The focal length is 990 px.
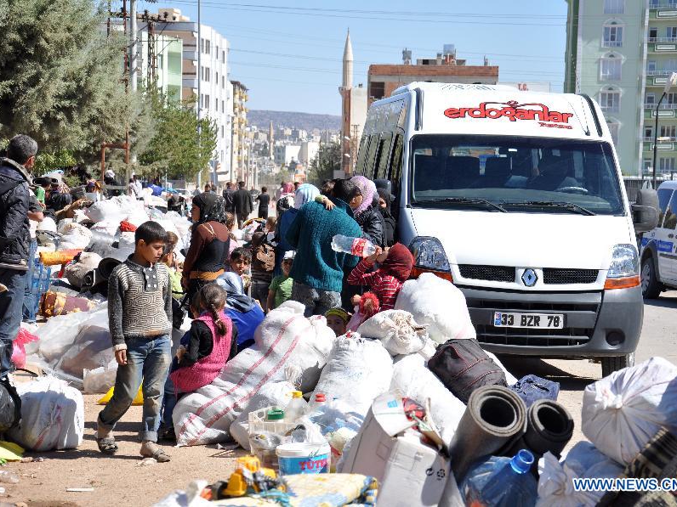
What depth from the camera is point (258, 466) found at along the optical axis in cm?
403

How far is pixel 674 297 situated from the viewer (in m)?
19.0

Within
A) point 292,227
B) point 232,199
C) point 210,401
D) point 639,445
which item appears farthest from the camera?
point 232,199

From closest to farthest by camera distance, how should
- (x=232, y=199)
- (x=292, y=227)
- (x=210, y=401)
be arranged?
(x=210, y=401), (x=292, y=227), (x=232, y=199)

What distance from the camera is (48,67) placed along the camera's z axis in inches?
779

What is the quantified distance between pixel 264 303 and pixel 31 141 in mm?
4287

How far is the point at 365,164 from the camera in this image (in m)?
13.1

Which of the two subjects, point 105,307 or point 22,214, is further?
point 105,307

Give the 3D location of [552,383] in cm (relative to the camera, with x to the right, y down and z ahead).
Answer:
(136, 83, 631)

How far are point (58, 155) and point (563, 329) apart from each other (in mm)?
27948

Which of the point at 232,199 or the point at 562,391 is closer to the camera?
the point at 562,391

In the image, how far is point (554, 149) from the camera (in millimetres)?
9696

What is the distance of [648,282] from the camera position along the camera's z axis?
60.3 ft

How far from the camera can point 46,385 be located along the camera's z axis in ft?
21.9

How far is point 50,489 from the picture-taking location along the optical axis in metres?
5.58

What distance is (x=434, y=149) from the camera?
31.9 ft

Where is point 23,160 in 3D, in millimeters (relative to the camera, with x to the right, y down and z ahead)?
(-2339, -694, 7314)

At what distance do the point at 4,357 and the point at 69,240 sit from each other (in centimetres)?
857

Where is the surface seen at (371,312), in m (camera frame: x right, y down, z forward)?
(0.25, 0.45, 7.64)

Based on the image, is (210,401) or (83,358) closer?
(210,401)

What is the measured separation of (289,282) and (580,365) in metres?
3.44

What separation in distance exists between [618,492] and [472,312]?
15.3 feet

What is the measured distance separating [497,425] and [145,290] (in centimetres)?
266
